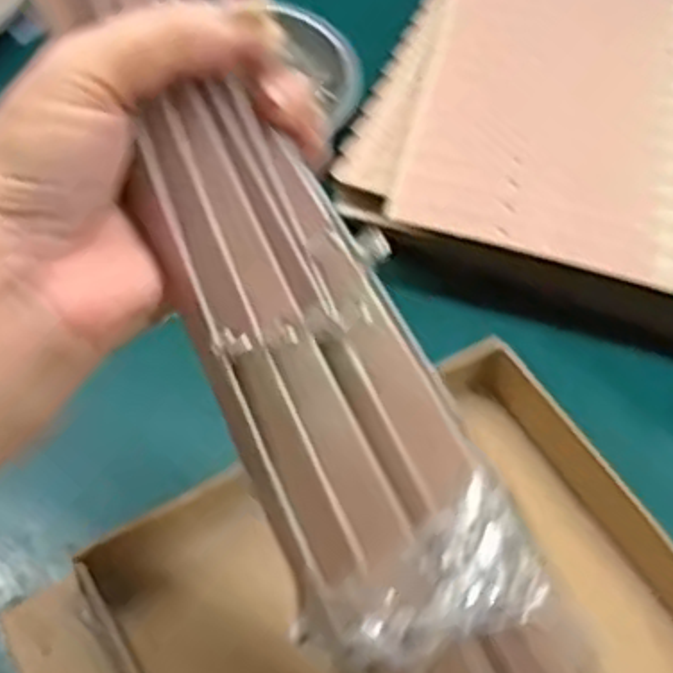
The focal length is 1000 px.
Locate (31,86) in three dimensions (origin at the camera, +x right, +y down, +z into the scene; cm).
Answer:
(-8.1, -6.6, 25.8)

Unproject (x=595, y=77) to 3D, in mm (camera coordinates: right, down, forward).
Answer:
(149, -149, 582)

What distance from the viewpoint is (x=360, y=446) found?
0.935 feet

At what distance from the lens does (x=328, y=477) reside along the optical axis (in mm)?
289

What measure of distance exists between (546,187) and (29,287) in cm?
32.8

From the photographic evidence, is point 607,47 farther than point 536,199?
Yes

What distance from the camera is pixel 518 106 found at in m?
0.556

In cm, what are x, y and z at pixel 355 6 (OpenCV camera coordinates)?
(1.5, -26.9, 80.7)

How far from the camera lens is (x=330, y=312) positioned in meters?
0.280

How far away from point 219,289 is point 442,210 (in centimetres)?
25.1

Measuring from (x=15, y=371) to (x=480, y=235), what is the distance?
0.291m

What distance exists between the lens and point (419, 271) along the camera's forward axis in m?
0.518

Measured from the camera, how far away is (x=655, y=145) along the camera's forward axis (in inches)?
21.78

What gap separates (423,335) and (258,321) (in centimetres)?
26.2

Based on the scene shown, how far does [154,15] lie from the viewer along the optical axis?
0.859 ft

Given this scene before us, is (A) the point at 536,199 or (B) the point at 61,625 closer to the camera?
(B) the point at 61,625

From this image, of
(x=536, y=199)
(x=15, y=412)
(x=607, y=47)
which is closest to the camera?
(x=15, y=412)

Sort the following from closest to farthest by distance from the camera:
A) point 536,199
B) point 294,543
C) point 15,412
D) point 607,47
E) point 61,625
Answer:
point 15,412 < point 294,543 < point 61,625 < point 536,199 < point 607,47

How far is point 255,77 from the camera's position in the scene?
284 millimetres

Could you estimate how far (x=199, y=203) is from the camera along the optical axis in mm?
274

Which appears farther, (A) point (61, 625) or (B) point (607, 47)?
(B) point (607, 47)

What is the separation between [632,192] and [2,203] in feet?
1.197

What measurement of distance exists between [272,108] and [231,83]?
1.6cm
